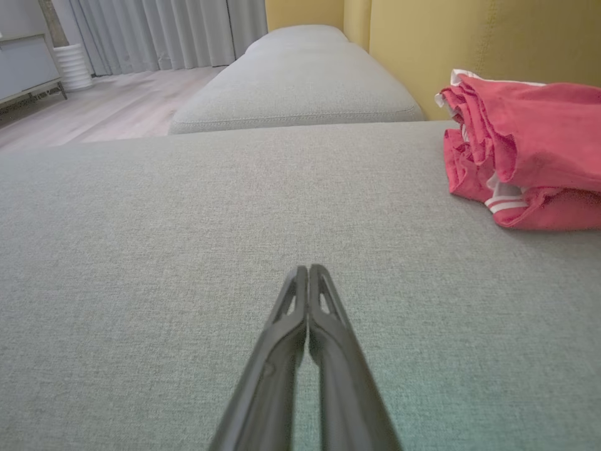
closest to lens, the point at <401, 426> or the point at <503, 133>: The point at <401, 426>
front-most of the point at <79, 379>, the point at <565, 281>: The point at <79, 379>
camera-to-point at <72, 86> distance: 300.6 cm
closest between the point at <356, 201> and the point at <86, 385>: The point at <86, 385>
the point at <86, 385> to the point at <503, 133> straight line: 29.3 cm
